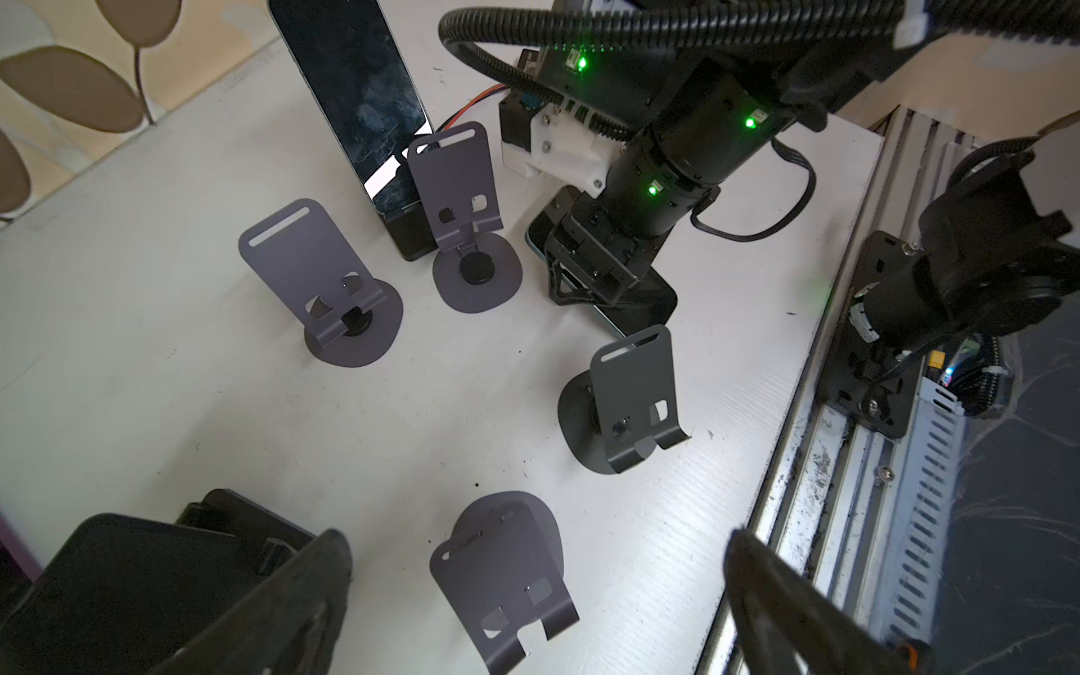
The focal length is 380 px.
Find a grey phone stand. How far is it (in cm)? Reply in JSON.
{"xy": [478, 265], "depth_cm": 35.9}
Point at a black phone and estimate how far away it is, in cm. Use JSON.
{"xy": [335, 34], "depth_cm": 26.5}
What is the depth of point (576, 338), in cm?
33.9
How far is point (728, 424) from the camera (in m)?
0.316
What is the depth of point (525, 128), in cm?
21.6
